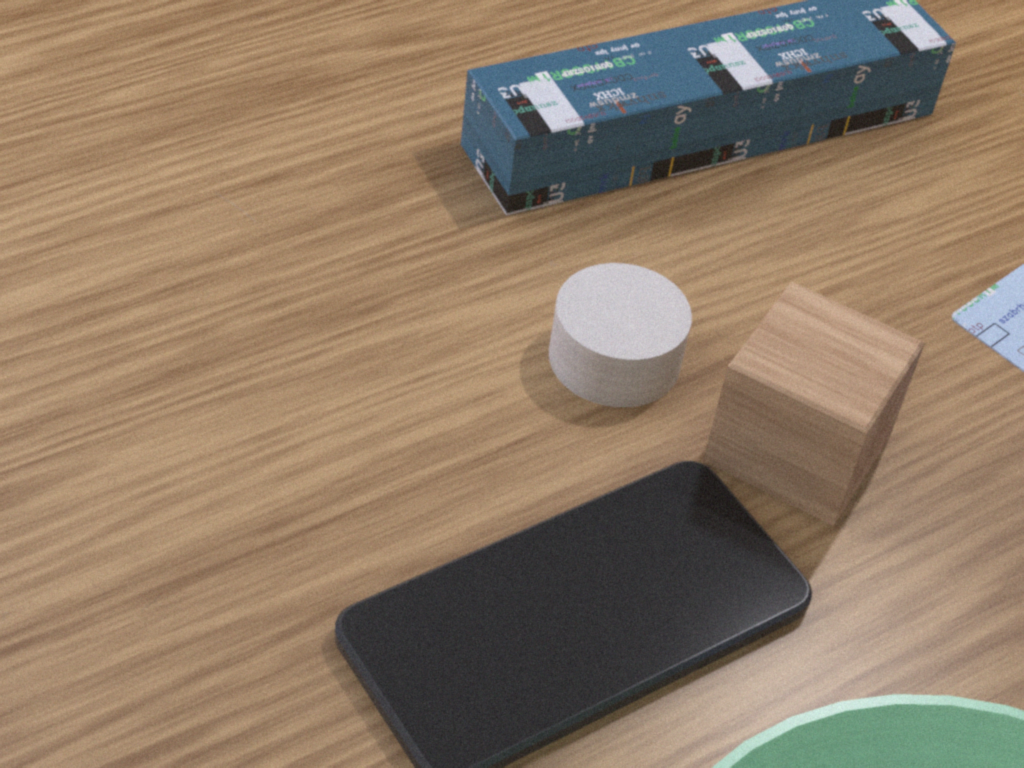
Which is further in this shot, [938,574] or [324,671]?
[938,574]

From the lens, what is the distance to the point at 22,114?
27.95 inches

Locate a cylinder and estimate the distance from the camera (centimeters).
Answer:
(619, 334), 62.1 centimeters

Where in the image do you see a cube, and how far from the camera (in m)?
(811,401), 0.573 m

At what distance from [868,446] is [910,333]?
98 millimetres

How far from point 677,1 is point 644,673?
14.57 inches

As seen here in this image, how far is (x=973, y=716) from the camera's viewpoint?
484 millimetres

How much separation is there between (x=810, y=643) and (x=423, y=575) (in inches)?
4.94

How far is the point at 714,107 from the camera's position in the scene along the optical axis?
70.1 cm

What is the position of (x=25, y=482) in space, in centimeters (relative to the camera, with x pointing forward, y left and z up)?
(58.4, 16.0, -3.2)

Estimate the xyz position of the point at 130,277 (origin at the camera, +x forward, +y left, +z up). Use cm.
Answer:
(65.3, 14.0, 3.9)

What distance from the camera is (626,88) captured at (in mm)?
694

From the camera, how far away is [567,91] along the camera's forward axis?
0.689 meters

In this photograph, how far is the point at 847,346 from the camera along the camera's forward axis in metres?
0.591

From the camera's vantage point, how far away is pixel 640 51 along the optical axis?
2.332 feet

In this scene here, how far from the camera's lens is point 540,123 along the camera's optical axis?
0.674 meters

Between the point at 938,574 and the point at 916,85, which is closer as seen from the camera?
the point at 938,574

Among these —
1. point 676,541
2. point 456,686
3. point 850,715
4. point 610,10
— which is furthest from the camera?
point 610,10

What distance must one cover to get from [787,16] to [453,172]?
0.156 m
